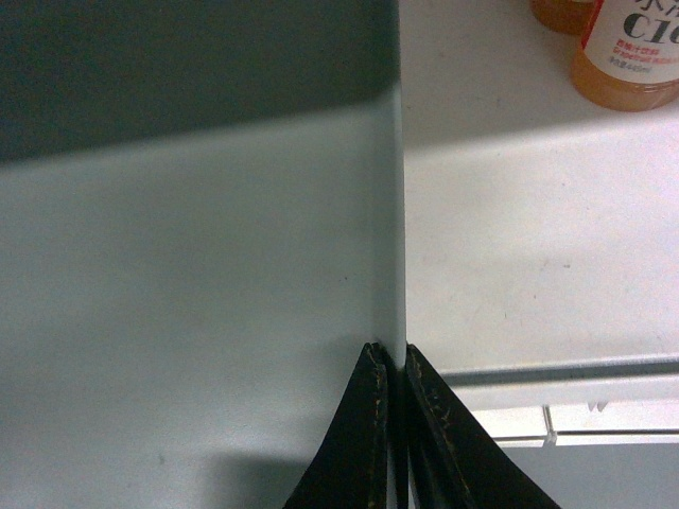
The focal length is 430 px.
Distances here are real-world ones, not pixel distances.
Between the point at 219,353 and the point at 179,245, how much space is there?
35 millimetres

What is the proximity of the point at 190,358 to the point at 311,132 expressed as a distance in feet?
0.242

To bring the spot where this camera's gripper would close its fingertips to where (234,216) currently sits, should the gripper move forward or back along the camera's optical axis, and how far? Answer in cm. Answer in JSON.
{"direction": "forward", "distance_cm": 2.4}

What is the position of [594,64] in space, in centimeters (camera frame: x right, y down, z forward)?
(13.0, -10.5, 22.5)

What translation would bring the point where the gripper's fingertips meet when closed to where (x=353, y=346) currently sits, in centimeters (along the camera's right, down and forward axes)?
(-0.8, -0.2, 0.5)

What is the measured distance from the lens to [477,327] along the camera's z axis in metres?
0.204

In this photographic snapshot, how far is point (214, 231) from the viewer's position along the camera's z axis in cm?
12.4

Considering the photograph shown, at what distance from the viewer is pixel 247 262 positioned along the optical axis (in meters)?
0.119

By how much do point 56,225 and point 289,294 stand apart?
0.275 ft

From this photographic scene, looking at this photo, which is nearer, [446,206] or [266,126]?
[266,126]

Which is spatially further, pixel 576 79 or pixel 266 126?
pixel 576 79

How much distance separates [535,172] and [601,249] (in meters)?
0.053

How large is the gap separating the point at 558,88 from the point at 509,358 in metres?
0.163

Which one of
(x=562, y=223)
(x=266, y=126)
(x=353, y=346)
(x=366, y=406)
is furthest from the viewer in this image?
(x=562, y=223)

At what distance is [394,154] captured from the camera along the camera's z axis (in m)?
0.118

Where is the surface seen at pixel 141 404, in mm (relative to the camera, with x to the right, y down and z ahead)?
(-55, 38, 113)

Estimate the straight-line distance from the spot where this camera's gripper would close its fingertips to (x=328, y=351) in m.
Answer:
0.015

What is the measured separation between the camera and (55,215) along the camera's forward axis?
0.138 meters

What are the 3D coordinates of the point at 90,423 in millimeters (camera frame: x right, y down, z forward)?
(-70, 44, 115)

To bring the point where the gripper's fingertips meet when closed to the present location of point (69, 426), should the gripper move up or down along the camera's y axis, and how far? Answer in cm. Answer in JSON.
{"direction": "down", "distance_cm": 2.3}

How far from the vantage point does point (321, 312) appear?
0.364 feet

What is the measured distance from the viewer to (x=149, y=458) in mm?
109

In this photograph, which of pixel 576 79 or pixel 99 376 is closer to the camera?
pixel 99 376

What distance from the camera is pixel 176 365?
114mm

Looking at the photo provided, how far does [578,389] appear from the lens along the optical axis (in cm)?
19.0

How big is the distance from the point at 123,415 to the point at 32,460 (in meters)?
0.030

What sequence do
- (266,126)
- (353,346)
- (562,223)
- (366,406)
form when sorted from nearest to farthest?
(366,406)
(353,346)
(266,126)
(562,223)
